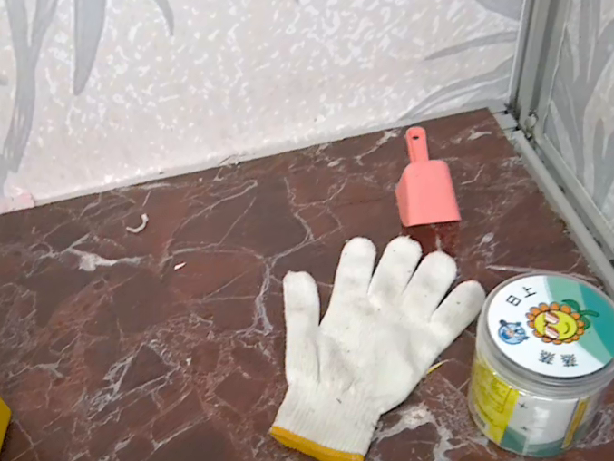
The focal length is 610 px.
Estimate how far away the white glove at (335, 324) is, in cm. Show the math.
True size: about 14.4 cm
Edges: (283, 282), (414, 388)
Apparent size = sqrt((414 - 283)^2 + (388 - 282)^2) = 169 px
Depth = focal length * true size / apparent size = 610 * 14.4 / 169 = 52.0 cm
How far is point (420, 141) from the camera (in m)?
0.628
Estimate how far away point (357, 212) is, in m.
0.589
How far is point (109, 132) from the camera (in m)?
0.668
